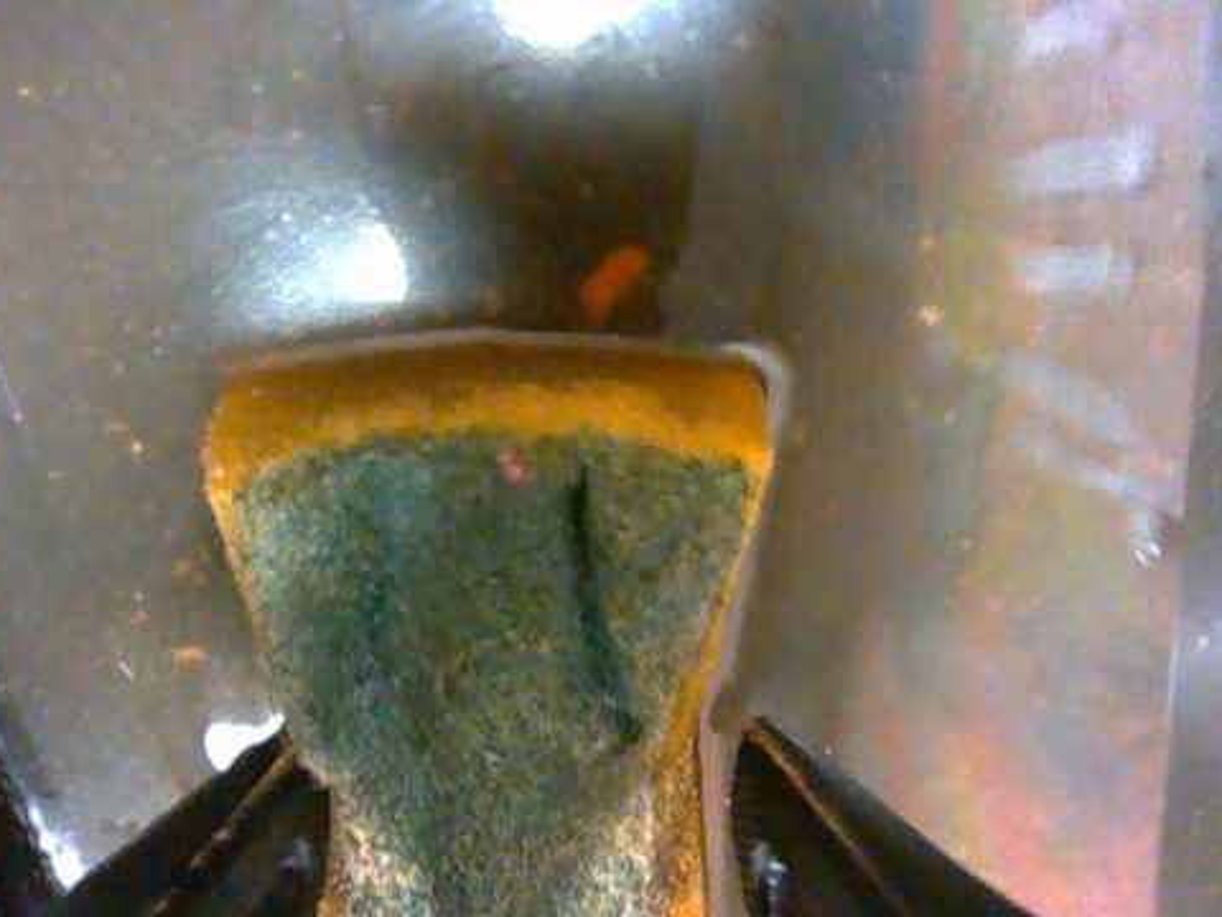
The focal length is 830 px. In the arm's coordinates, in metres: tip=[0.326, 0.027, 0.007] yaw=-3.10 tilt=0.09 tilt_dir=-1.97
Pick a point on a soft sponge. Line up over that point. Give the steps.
Soft sponge: at (484, 587)
Where the gripper would land: (528, 758)
Error right in the picture: about -0.004 m
Error up in the picture: about 0.029 m
Picture right, in the arm's axes = (cos(yaw), sin(yaw)) = (cos(-3.10), sin(-3.10)) = (-0.999, -0.042)
Picture up, in the arm's axes = (-sin(yaw), cos(yaw)) = (0.042, -0.999)
Move = error right * picture right + error up * picture up = -0.004 * (-0.999, -0.042) + 0.029 * (0.042, -0.999) = (0.005, -0.029) m
Target = tip + move = (0.326, 0.027) + (0.005, -0.029) = (0.331, -0.002) m
Distance to move = sqrt(0.005^2 + (-0.029)^2) = 0.029 m
Lined up before the move (within 0.02 m)? 0.029 >= 0.02, so no
